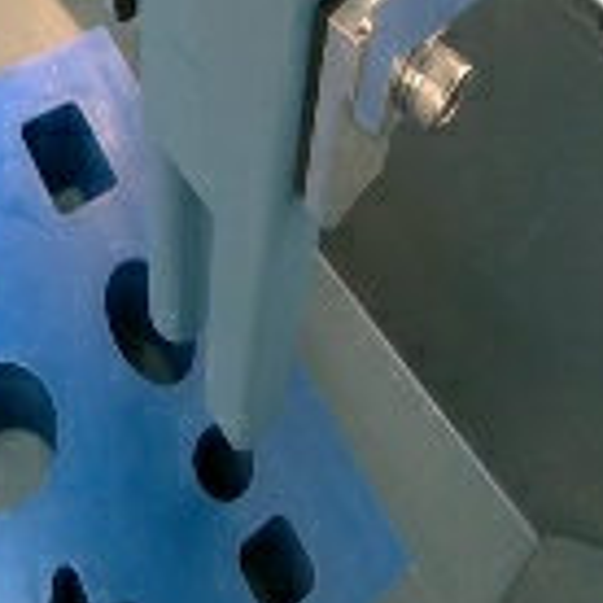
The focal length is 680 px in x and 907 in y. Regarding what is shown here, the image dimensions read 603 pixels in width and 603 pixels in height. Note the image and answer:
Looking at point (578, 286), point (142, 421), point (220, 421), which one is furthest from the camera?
point (578, 286)

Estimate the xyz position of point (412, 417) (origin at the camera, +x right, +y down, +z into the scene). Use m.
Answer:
(0.052, 0.041, 0.344)

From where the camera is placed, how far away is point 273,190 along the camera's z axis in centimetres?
14.2

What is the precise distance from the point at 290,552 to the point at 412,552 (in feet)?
0.250

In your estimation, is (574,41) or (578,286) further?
(578,286)

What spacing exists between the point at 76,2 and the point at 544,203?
0.274 meters

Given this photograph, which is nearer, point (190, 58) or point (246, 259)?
point (190, 58)

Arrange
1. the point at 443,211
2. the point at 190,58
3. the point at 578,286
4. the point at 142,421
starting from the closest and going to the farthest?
the point at 190,58
the point at 142,421
the point at 578,286
the point at 443,211

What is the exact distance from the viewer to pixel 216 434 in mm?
267

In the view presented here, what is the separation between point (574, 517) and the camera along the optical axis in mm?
322

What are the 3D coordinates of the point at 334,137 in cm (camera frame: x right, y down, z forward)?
(0.6, -2.3, 12.6)

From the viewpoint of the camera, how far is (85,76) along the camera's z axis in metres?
0.307

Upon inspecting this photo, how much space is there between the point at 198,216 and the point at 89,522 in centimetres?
9.8

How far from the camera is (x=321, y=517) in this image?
26.0cm

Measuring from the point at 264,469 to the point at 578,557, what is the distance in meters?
0.145

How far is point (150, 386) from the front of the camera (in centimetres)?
26.0

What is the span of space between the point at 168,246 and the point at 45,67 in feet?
0.490

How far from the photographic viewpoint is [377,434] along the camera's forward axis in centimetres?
33.5

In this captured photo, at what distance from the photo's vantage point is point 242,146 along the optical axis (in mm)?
140

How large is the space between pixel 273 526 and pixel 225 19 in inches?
6.66

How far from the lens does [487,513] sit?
33.4cm

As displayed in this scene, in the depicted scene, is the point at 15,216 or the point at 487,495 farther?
the point at 487,495

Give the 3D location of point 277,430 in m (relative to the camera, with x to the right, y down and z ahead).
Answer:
(-0.010, 0.037, 0.267)
